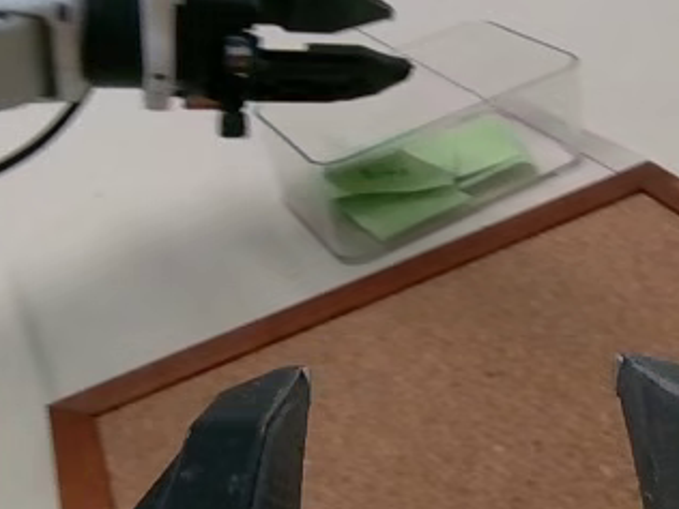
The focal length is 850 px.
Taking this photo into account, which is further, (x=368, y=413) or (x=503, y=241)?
(x=503, y=241)

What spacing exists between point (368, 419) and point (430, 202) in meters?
0.151

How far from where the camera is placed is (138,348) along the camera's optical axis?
1.273ft

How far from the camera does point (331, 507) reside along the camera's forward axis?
272mm

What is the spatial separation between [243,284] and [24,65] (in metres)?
0.139

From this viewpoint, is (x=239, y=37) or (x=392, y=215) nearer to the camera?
(x=239, y=37)

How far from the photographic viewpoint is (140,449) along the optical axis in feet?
1.063

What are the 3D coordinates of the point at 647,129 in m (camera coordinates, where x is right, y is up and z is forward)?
(0.164, 0.066, 0.445)

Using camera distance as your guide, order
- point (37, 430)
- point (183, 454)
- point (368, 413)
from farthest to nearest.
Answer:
point (37, 430) → point (368, 413) → point (183, 454)

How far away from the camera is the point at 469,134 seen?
426 mm

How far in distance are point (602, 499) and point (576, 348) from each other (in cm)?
7.0

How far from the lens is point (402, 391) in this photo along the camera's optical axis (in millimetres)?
311

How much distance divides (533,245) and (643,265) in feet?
0.161

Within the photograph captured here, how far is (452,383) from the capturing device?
1.011ft

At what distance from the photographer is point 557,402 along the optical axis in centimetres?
28.9

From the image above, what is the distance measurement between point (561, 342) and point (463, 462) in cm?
6.7

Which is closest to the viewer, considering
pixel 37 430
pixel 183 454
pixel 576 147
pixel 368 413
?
pixel 183 454

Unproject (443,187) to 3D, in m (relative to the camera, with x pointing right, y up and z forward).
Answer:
(0.053, 0.033, 0.431)

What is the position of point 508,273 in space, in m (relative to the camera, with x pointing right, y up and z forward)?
(0.072, -0.008, 0.357)

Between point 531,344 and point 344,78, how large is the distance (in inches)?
5.71

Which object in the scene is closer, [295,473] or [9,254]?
[295,473]

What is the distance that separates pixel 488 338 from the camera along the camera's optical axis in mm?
325

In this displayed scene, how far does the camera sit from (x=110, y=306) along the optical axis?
42.3cm
